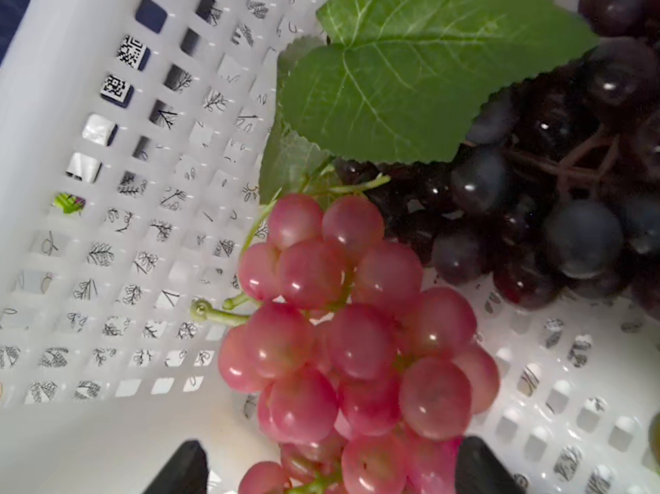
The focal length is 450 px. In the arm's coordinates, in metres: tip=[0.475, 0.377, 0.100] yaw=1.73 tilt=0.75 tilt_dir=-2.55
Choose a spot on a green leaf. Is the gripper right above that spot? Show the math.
Green leaf: at (438, 23)
Spot straight below the gripper: (362, 434)
Gap right in the picture ~ 0.025 m
Gap up in the picture ~ 0.097 m
Picture right, in the arm's axes = (cos(yaw), sin(yaw)) = (cos(1.73), sin(1.73)) = (-0.159, 0.987)
Picture up, in the arm's axes = (-sin(yaw), cos(yaw)) = (-0.987, -0.159)
Move = gap right * picture right + gap up * picture up = 0.025 * (-0.159, 0.987) + 0.097 * (-0.987, -0.159) = (-0.100, 0.009) m
Goal = tip + move = (0.475, 0.377) + (-0.100, 0.009) = (0.375, 0.386) m
Length of the move = sqrt((-0.100)**2 + 0.009**2) = 0.100 m
Lined up (within 0.02 m)? 0.100 >= 0.02, so no
